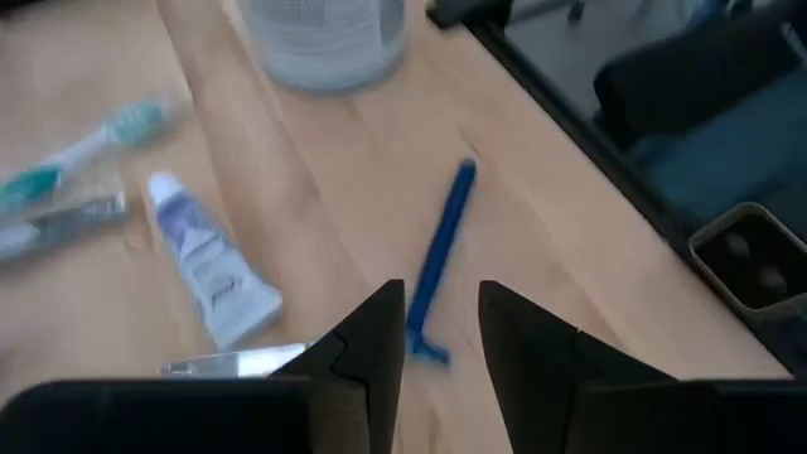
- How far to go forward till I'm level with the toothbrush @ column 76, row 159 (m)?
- 0.148 metres
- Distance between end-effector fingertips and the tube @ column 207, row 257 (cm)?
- 13.8 centimetres
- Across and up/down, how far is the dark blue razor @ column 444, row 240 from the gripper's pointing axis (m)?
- 0.009 metres right, 0.021 metres down
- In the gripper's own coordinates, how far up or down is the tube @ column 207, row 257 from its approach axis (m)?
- 0.024 metres down
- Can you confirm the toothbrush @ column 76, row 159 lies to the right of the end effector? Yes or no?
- no
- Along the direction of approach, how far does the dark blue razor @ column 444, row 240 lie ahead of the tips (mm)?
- 100 millimetres
